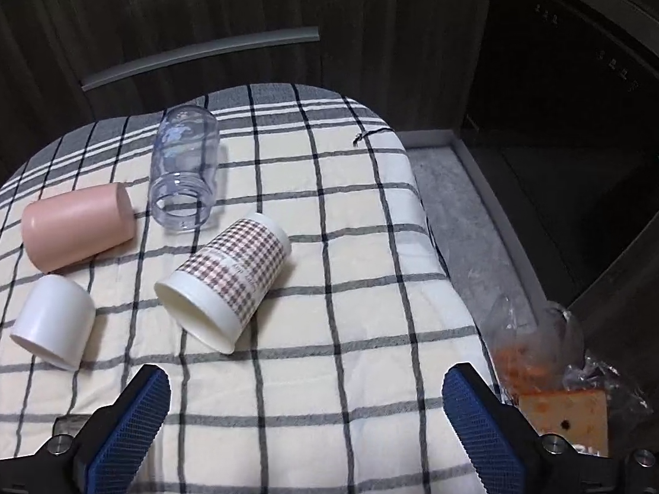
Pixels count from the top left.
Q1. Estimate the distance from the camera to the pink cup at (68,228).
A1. roughly 0.282 m

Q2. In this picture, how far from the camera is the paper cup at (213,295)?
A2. roughly 0.228 m

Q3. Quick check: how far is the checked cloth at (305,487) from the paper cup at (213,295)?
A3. roughly 0.144 m

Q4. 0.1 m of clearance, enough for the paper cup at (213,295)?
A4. yes

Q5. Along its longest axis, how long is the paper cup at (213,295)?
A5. roughly 0.108 m

